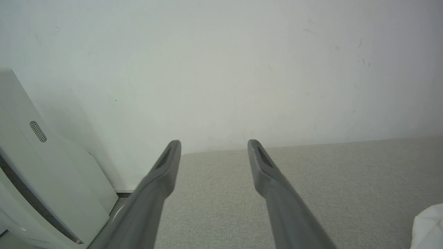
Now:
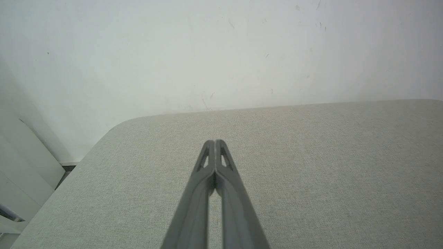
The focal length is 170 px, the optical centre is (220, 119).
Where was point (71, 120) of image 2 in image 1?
[128, 153]
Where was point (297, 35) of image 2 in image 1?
[338, 73]
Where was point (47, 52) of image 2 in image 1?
[116, 98]
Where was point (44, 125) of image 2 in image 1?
[106, 156]
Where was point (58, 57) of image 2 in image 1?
[123, 102]
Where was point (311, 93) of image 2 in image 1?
[360, 129]
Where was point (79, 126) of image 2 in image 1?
[134, 158]
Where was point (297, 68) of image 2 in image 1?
[342, 104]
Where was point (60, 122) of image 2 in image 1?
[119, 154]
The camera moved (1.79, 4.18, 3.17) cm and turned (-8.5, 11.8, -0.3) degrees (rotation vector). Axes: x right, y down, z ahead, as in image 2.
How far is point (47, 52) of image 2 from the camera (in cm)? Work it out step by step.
In image 1: (116, 98)
Lens distortion: too large to triangulate
Depth: about 52.5 cm
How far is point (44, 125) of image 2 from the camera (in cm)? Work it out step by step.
In image 1: (106, 156)
Lens distortion: too large to triangulate
Depth: about 66.7 cm
